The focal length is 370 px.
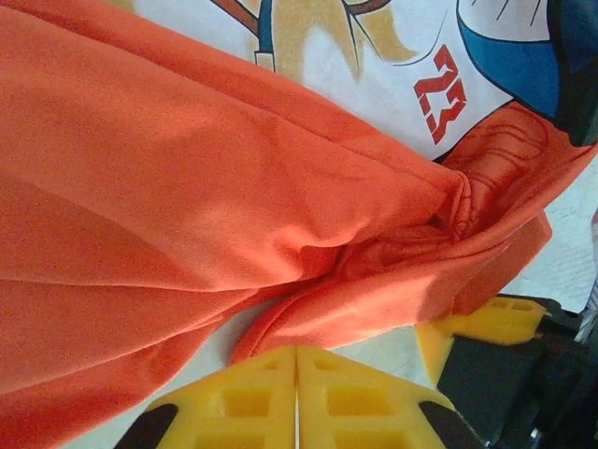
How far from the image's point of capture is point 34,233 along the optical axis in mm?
96

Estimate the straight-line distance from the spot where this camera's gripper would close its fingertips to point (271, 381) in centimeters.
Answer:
2.2

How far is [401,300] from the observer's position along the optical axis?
166mm

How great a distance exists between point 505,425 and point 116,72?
0.22 metres

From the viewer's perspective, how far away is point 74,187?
9.5 centimetres

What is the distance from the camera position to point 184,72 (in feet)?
0.34

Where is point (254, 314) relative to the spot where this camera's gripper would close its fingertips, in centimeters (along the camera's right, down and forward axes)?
(-1.9, 0.6, 7.7)

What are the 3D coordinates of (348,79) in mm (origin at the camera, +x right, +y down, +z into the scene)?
(21, -55, 138)

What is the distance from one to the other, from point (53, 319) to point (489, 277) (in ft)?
0.61

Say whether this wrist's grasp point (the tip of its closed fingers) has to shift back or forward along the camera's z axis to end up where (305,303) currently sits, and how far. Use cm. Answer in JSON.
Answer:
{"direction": "forward", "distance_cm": 6.7}

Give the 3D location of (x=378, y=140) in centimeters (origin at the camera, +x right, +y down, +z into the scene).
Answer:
(3.5, -3.4, 14.9)

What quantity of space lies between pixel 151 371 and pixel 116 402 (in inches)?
0.58

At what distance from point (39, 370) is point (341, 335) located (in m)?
0.12

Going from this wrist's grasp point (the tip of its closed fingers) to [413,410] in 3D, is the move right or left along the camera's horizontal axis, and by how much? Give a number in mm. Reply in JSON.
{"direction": "right", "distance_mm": 19}

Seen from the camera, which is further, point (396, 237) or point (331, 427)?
point (396, 237)

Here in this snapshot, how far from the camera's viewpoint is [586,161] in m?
0.16

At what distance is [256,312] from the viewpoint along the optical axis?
0.17m

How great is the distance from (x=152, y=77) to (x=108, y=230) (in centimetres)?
4.4

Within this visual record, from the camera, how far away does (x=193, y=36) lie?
0.11 meters

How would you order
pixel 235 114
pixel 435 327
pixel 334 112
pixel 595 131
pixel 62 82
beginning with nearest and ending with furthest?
1. pixel 62 82
2. pixel 235 114
3. pixel 334 112
4. pixel 595 131
5. pixel 435 327

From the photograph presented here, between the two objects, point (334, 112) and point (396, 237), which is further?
point (396, 237)

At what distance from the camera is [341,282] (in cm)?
16.1

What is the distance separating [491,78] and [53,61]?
0.18 meters

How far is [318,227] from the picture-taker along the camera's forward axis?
0.13 meters

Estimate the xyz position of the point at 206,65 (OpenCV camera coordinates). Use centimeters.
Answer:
(-2.5, -4.6, 10.6)

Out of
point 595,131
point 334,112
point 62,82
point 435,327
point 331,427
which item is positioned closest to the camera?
point 331,427
